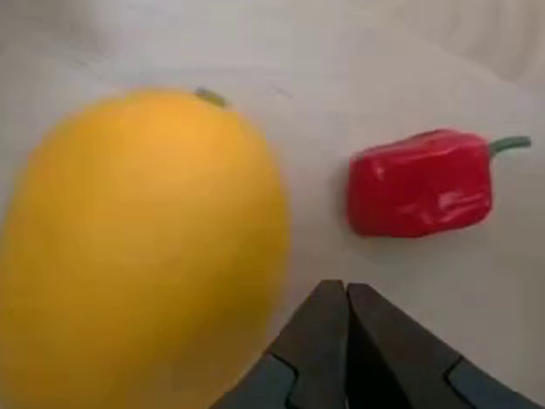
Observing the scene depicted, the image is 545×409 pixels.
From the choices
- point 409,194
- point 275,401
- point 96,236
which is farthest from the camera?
point 409,194

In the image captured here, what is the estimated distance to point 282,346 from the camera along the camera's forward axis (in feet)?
0.25

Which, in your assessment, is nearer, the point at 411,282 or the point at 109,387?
the point at 109,387

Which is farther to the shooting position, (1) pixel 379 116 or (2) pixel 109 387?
(1) pixel 379 116

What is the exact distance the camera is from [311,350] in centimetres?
7.4

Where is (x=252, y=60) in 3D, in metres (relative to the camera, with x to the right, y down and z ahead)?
(-0.005, -0.036, 0.143)

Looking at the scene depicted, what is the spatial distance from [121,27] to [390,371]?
108mm

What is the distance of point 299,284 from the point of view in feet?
0.49

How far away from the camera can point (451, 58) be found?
0.482 feet

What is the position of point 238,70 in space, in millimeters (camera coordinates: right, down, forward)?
(-8, -34, 143)

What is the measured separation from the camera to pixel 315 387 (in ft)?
0.21

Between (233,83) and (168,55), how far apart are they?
17mm

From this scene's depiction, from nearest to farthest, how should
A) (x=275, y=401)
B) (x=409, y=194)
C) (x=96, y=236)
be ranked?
(x=275, y=401), (x=96, y=236), (x=409, y=194)

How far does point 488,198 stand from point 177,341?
79 mm

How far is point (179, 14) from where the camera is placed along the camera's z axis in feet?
0.46

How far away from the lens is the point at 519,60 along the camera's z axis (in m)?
0.15

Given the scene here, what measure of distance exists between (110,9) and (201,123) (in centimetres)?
5.2

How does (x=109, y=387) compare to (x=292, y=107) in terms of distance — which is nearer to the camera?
(x=109, y=387)

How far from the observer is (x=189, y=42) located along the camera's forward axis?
14.1 cm

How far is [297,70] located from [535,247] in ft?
0.27

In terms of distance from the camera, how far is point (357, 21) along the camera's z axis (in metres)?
0.14

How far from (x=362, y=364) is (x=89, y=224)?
55 millimetres

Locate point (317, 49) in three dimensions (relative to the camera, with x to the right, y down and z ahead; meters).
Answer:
(0.012, -0.039, 0.144)
